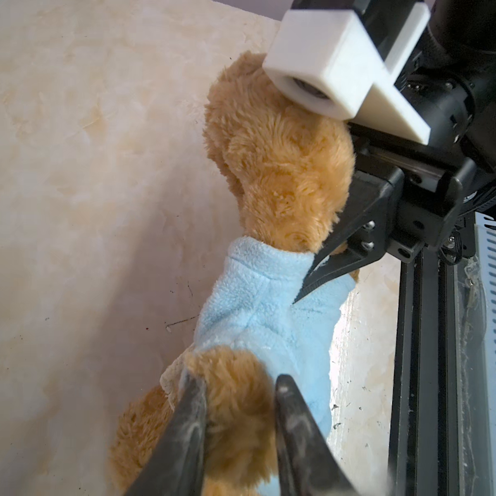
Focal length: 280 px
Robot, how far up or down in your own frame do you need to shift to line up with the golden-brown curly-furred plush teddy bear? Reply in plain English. According to the wrist camera, the golden-brown curly-furred plush teddy bear sits relative to the claw's center line at 6.5 cm up.
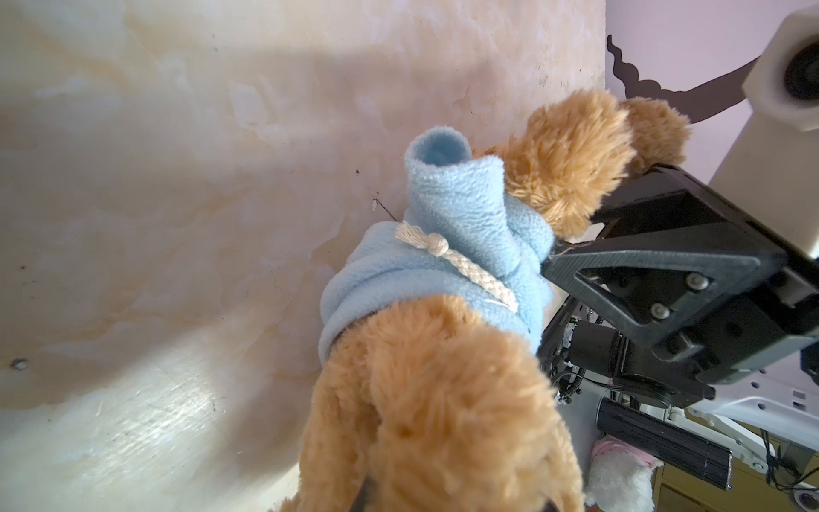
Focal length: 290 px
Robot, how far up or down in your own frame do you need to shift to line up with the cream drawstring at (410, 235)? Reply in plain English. According to the wrist camera, the cream drawstring sits relative to the claw's center line at 4.2 cm up.
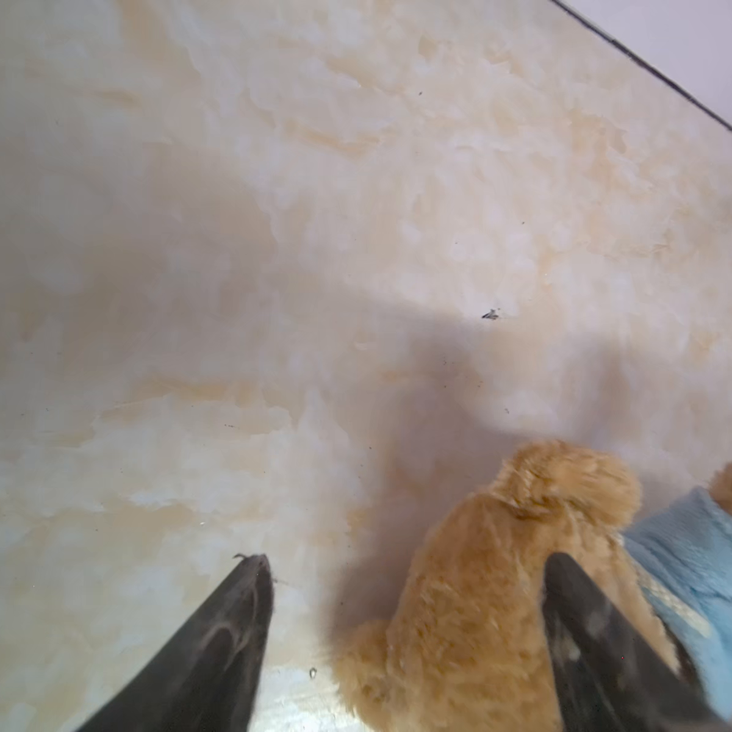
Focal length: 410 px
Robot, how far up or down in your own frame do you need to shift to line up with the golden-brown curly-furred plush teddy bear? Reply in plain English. According to the wrist camera, the golden-brown curly-furred plush teddy bear sits relative to the claw's center line at 7.0 cm down.
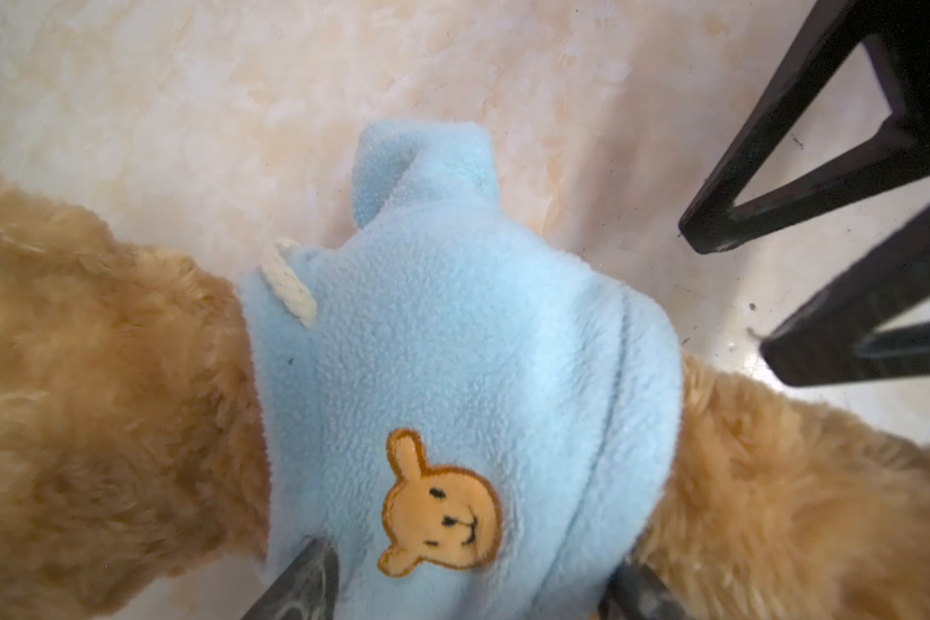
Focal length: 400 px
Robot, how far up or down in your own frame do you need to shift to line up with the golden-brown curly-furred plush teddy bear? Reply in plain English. According to the wrist camera, the golden-brown curly-furred plush teddy bear sits relative to the claw's center line at 1.6 cm up.
